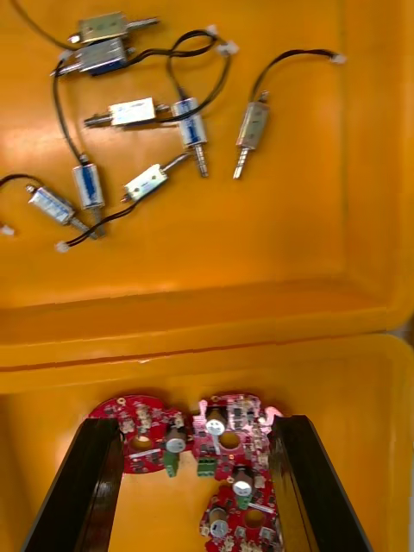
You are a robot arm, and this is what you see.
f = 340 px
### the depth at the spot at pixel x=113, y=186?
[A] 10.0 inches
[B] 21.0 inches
[A]

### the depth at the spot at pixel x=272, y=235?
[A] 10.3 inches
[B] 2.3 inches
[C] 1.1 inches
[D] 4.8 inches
[A]

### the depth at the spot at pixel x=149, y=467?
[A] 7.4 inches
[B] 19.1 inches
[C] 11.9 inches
[C]

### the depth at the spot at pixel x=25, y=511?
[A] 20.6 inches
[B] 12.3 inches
[B]

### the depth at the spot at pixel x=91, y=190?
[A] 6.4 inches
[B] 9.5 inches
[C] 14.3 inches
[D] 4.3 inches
[B]

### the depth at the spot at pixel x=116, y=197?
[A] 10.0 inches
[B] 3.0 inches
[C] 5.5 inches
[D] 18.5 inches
[A]

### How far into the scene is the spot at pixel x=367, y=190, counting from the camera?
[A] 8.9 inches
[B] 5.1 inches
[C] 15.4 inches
[A]

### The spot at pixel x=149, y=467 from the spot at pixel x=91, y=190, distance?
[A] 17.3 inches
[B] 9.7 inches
[B]

